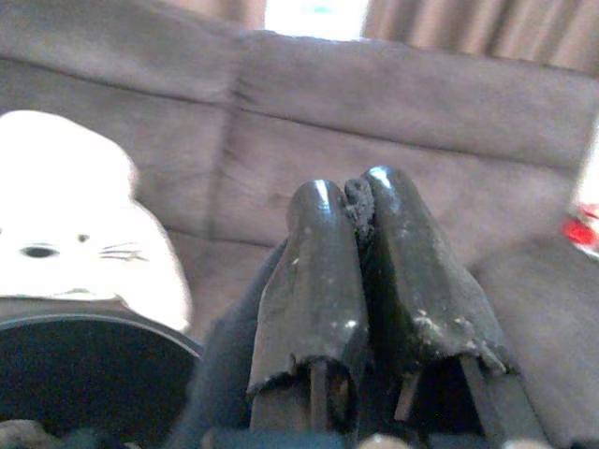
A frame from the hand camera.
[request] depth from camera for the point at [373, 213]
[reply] 3.0 inches.
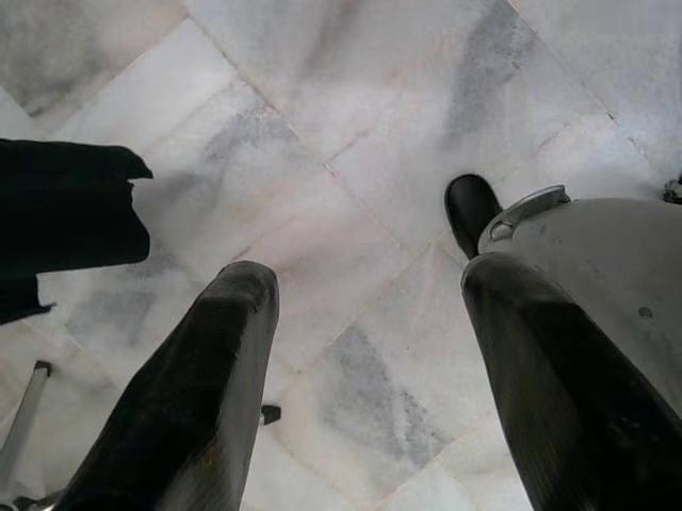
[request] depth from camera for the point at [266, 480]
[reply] 29.4 inches.
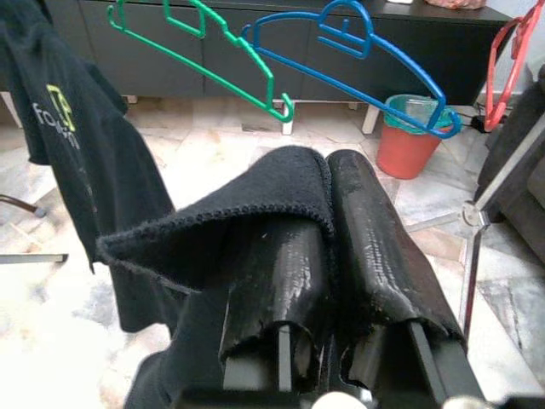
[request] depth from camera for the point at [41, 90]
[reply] 19.4 inches.
